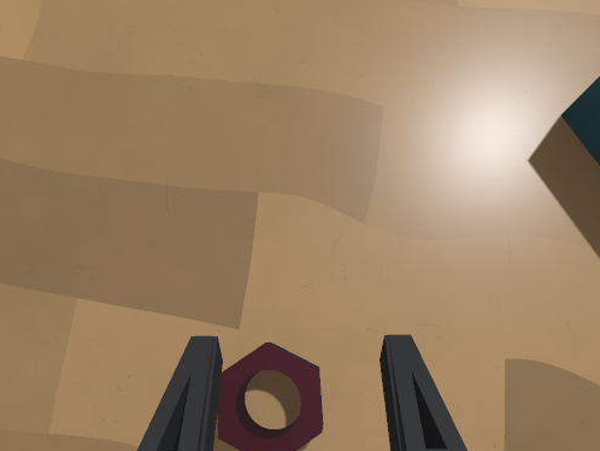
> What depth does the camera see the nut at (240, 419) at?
It's about 19.8 cm away.
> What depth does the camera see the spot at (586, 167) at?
It's about 22.8 cm away.
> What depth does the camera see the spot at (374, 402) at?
It's about 21.3 cm away.
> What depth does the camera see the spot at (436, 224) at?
It's about 22.7 cm away.
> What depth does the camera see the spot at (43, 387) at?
It's about 22.3 cm away.
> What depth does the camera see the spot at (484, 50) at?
It's about 24.2 cm away.
